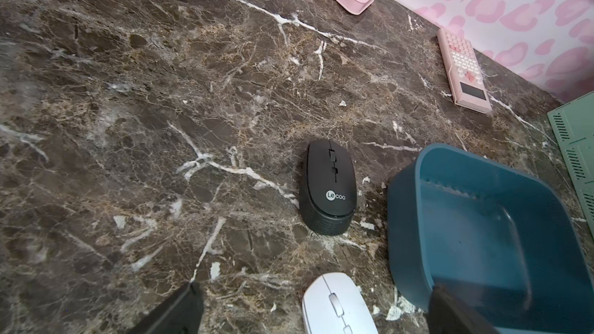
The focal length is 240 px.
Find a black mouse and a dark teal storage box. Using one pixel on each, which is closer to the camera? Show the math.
Black mouse: at (329, 179), depth ≈ 23.5 cm
Dark teal storage box: at (482, 234), depth ≈ 31.7 cm
Depths: 23.5 < 31.7
Answer: black mouse
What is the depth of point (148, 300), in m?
0.176
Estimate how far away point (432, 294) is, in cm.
9.5
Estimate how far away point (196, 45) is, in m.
0.270
